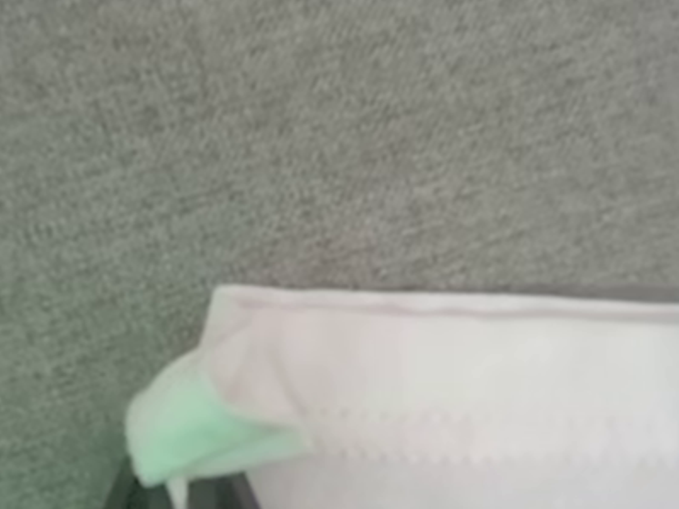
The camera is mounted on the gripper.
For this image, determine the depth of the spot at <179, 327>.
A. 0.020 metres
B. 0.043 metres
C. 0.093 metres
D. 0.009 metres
C
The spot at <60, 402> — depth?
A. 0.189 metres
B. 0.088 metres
B
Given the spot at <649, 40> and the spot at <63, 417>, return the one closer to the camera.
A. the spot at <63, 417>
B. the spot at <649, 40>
A
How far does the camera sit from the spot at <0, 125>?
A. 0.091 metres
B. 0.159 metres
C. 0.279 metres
A
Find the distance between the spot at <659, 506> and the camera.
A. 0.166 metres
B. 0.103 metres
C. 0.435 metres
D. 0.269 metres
B
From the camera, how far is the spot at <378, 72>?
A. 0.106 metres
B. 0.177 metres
A
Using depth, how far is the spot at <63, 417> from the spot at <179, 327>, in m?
0.017 metres.
